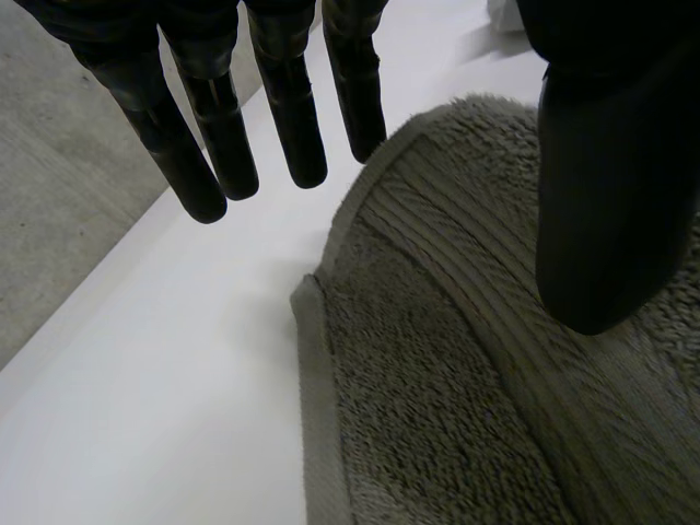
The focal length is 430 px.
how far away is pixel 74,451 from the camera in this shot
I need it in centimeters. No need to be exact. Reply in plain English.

It's 26 centimeters away.

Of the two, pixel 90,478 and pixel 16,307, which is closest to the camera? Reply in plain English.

That's pixel 90,478.

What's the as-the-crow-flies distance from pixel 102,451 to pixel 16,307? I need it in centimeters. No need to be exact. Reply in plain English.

~34 centimeters

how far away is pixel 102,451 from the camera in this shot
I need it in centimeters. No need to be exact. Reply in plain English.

25 centimeters, roughly.

